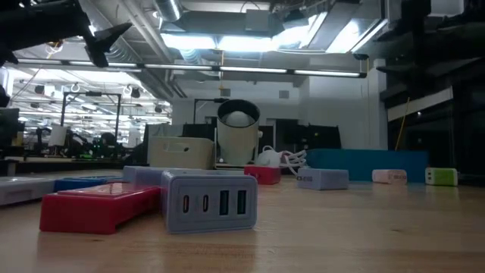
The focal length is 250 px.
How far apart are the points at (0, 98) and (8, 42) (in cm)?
9.3
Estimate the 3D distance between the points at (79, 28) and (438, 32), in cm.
62.3
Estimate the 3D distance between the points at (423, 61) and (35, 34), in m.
0.664
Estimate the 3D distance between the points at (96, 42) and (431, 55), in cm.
61.0
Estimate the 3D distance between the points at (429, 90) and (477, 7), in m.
0.146
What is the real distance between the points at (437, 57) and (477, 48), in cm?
5.4
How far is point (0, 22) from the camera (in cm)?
36.6
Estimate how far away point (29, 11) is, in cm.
38.6
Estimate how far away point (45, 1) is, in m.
0.421
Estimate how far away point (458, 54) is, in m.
0.409
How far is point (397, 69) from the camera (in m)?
0.513
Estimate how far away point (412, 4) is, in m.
0.428
